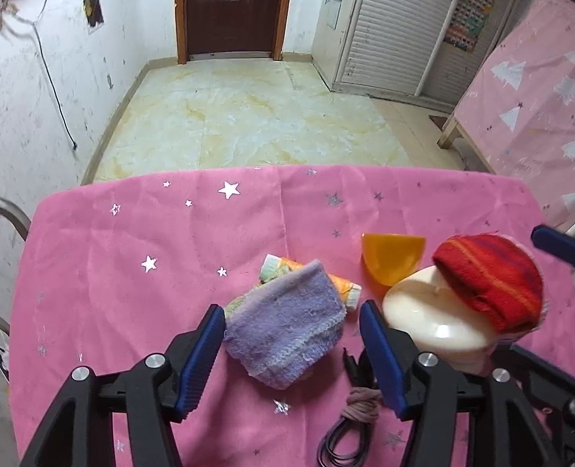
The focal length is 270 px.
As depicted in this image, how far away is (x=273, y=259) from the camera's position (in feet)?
0.480

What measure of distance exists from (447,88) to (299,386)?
2552 millimetres

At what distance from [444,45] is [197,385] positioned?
236.3 cm

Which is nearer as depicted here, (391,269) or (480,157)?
(391,269)

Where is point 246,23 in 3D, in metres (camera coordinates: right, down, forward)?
(-0.336, -1.735, 1.689)

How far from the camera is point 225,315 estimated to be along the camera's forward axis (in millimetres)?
124

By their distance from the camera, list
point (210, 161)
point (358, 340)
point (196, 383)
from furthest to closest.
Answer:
point (210, 161)
point (358, 340)
point (196, 383)

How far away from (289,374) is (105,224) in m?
0.154

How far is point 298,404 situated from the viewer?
117mm

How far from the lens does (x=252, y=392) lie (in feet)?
0.388

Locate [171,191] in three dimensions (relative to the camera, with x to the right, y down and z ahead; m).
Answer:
(-0.083, -0.030, 0.177)

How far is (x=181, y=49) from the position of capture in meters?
1.730

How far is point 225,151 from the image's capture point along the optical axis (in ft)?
4.207

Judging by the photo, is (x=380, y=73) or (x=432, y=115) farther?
(x=432, y=115)

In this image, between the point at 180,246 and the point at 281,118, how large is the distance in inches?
59.16

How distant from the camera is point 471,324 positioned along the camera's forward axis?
10.5 cm

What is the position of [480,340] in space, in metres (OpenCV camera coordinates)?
(0.097, 0.053, 0.101)

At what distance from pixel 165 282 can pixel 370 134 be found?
1630 millimetres

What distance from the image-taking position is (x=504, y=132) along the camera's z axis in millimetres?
1036

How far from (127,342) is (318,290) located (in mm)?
108

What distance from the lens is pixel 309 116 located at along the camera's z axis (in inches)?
60.50

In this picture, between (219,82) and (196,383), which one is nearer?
(196,383)

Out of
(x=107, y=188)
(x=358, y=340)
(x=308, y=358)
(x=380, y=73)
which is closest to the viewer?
(x=308, y=358)
